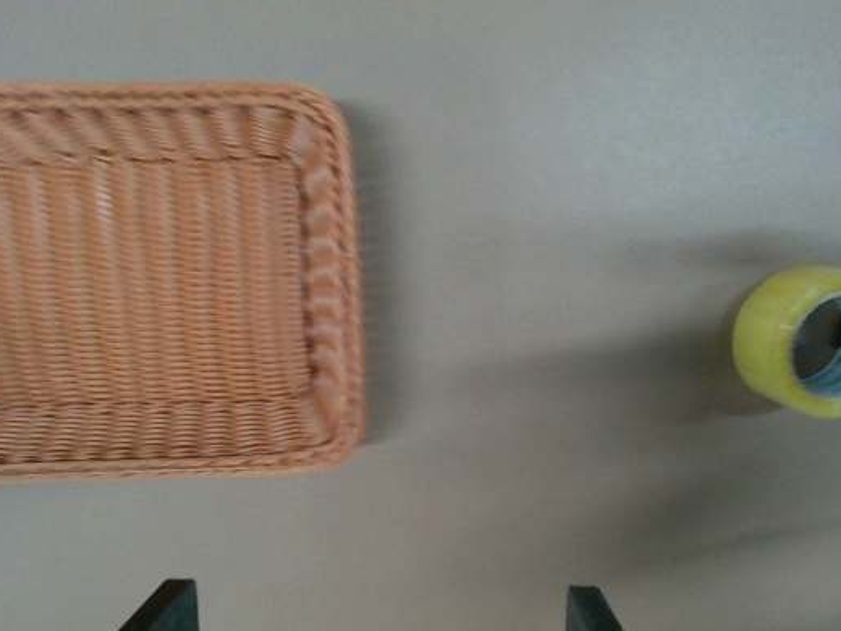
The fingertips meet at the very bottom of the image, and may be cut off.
(1) Q: in the gripper's frame, how should the end effector translate to align with the tape @ column 773, row 335? Give it in millimeters.
Solution: right 260, up 71
(2) How far ahead of the fingertips is the tape @ column 773, row 335, measured along the gripper's pointing direction? Give it in millimeters.
Solution: 287
